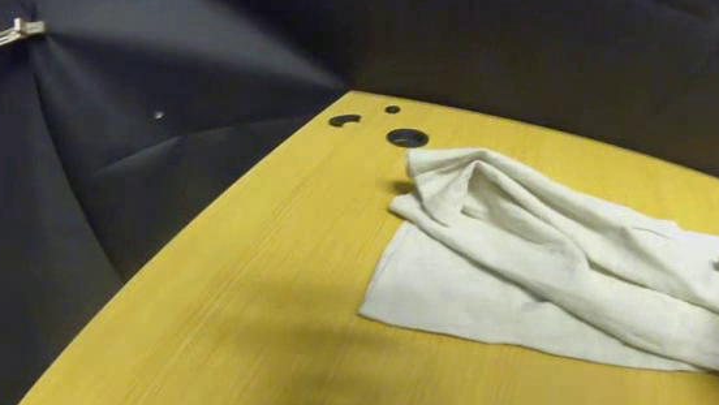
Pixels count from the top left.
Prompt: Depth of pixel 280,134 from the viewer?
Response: Pixel 280,134 sits about 64.4 centimeters away.

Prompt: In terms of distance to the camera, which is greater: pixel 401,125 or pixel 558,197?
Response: Pixel 401,125, by depth.

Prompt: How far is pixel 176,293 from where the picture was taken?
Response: The depth is 31.8 centimeters.

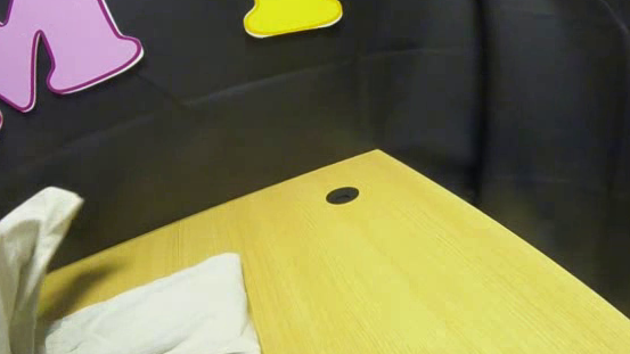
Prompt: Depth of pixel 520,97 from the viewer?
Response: Pixel 520,97 sits about 60.6 centimeters away.

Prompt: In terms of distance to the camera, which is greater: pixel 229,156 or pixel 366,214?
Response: Pixel 229,156, by depth.

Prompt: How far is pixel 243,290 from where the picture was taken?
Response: The depth is 41.7 centimeters.

